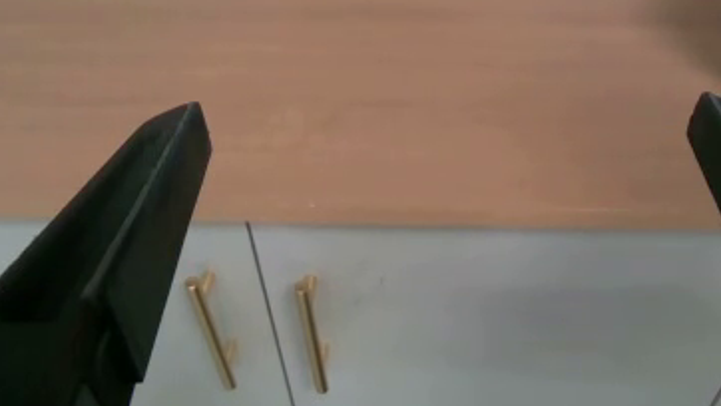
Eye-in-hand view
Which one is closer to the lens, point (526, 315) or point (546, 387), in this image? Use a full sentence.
Between point (526, 315) and point (546, 387), the one that comes first in depth is point (526, 315).
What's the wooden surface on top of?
White cabinets
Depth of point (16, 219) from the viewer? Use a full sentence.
Point (16, 219) sits 17.0 in from the camera.
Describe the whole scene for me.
A light brown wooden surface fills the upper part of the view, with white cabinet fronts below it. Two gold-coloured bar handles sit either side of a dark gap between the fronts. Black gripper fingers come in from the left and right edges, and the image is a bit blurry.
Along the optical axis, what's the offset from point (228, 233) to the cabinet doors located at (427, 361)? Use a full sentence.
The depth of the cabinet doors located at (427, 361) exceeds that of point (228, 233) by 5.1 in.
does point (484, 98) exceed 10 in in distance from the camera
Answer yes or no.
Yes.
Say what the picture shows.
A wrist-camera view of a bare wooden surface above white cabinet fronts with two brass-coloured handles, with black gripper fingers at the sides.
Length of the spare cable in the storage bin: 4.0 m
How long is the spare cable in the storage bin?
The spare cable is 4.0 m long.
